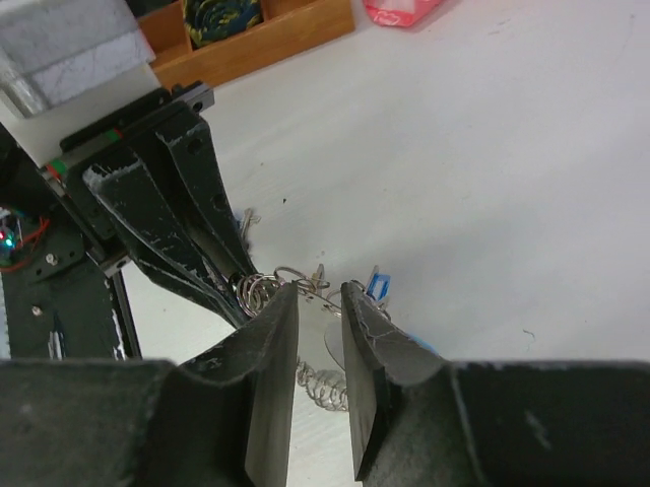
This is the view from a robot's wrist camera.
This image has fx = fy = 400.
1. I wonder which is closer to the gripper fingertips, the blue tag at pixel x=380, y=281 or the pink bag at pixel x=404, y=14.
the blue tag
